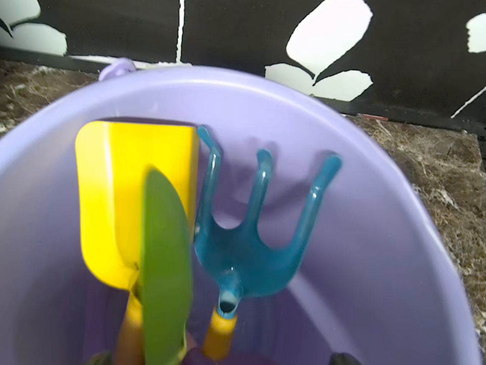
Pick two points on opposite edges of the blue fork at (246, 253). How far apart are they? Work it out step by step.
Physical size ~ 13.5 cm
Endpoints: (224, 357), (268, 151)
Size in pixels = sqrt((268 - 224)**2 + (357 - 151)**2) = 211 px
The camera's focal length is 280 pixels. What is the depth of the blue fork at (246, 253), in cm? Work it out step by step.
Depth = focal length * physical size / size in pixels = 280 * 13.5 / 211 = 17.9 cm
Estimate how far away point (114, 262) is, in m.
0.14
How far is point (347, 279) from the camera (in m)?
0.17
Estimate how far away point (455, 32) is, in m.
0.30
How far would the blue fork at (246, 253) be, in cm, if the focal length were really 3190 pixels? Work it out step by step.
Depth = focal length * physical size / size in pixels = 3190 * 13.5 / 211 = 204.1 cm
